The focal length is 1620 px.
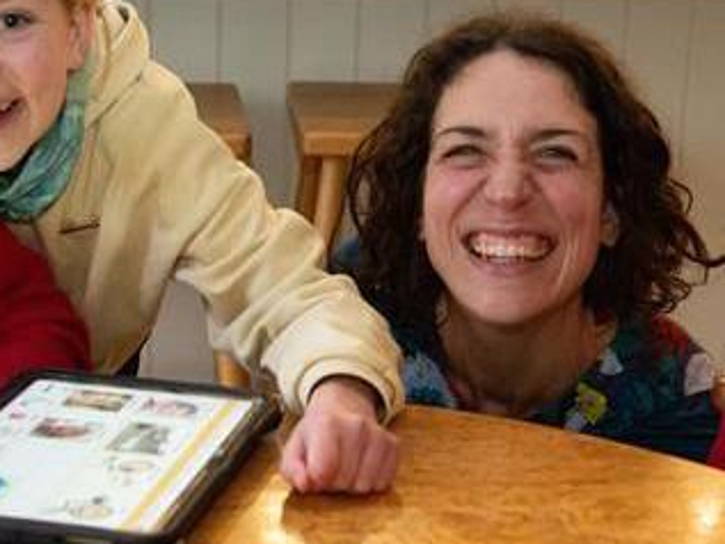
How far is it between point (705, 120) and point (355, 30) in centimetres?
68

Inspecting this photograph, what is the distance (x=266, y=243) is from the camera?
1532 mm

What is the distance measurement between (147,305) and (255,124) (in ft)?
4.44

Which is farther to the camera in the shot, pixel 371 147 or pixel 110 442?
pixel 371 147

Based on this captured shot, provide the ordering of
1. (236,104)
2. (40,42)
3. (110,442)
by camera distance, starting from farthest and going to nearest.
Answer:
(236,104)
(40,42)
(110,442)

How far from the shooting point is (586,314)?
1.75 m

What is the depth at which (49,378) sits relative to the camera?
128cm

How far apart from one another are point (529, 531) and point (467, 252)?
564mm

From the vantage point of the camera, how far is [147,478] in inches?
43.6

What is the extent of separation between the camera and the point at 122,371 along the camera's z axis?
1.76 metres

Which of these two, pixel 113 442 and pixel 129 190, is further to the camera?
pixel 129 190

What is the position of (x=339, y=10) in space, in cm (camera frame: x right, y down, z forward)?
(-4, -47, 290)

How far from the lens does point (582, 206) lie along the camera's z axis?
1602 mm

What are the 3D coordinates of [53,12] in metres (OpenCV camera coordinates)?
(-0.28, -0.23, 1.45)

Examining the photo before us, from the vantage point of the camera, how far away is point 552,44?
1.65 meters

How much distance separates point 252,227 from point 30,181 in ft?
0.70

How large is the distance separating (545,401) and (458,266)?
208mm

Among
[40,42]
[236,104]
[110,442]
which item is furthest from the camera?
[236,104]

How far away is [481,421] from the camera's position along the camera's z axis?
50.3 inches

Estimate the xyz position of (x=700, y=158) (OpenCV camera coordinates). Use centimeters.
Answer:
(64, -21, 306)

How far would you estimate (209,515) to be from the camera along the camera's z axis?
1.09m

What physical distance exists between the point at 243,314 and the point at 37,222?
229 millimetres

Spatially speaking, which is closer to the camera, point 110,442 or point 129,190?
point 110,442
